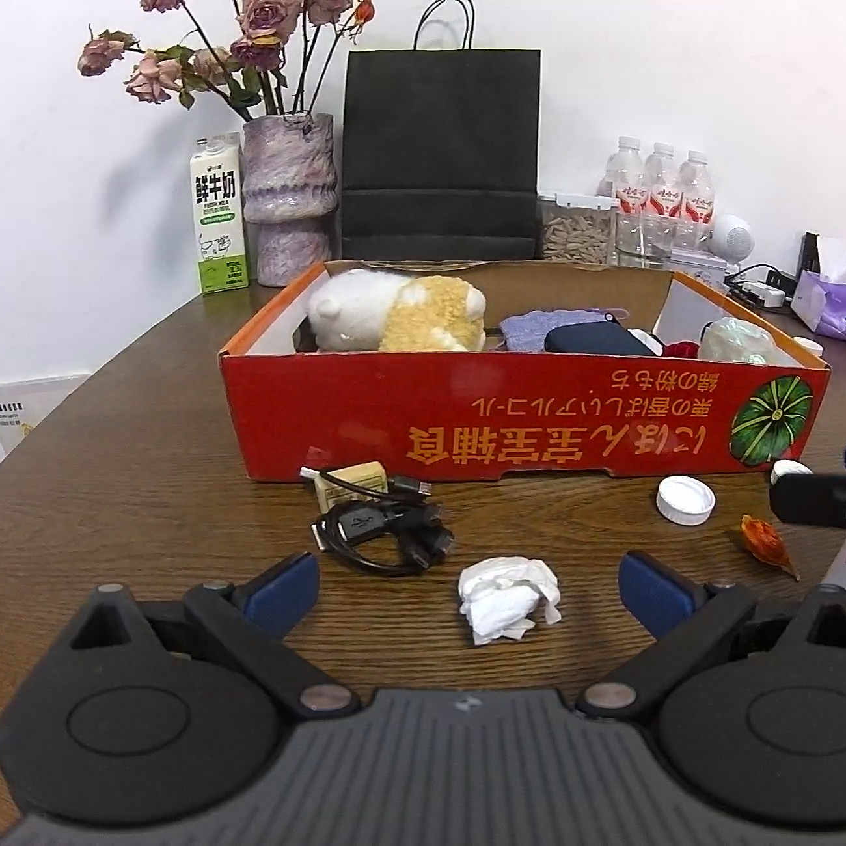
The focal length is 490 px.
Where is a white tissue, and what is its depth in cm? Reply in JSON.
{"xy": [500, 591], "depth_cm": 15.7}
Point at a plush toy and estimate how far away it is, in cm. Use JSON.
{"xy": [360, 310], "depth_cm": 29.6}
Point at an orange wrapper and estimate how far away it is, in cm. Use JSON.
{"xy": [761, 535], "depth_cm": 19.2}
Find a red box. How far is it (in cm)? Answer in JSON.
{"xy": [432, 415], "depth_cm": 21.9}
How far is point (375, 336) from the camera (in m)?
0.299
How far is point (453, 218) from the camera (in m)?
0.583
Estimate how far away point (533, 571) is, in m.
0.161
